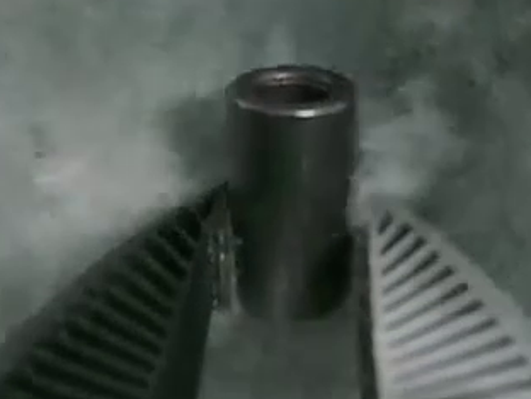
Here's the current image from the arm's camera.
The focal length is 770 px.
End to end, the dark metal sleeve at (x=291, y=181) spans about 4 centimetres.
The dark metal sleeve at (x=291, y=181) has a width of 2 centimetres.
